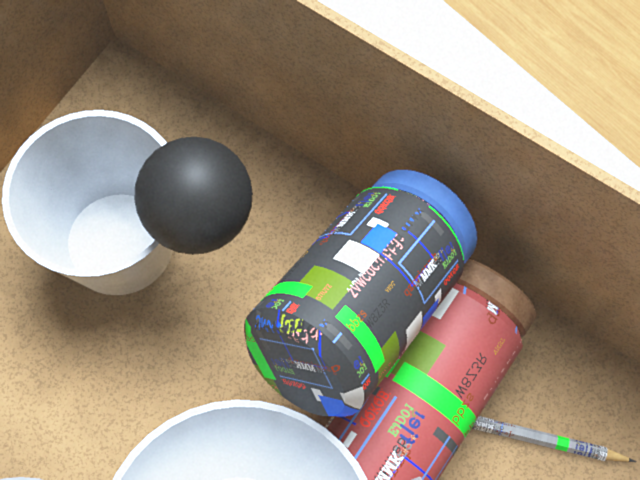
Of the jar at pixel (361, 293) and point (595, 135), which has the smaller depth? Answer in a sentence. -> It looks like the jar at pixel (361, 293) is nearer.
Measure the ball at pixel (193, 195) to the jar at pixel (361, 293), straight line. Roughly is fine. Tell me briefly. -> Around 89 millimeters, point to point.
What is the distance between the camera and the cup at pixel (85, 201)? Roughly is fine. Answer in a sentence. -> It's 602 millimeters away.
What's the distance from my viewpoint to the ball at pixel (193, 195)? Roughly is fine. Tell me briefly. -> Somewhere near 471 millimeters.
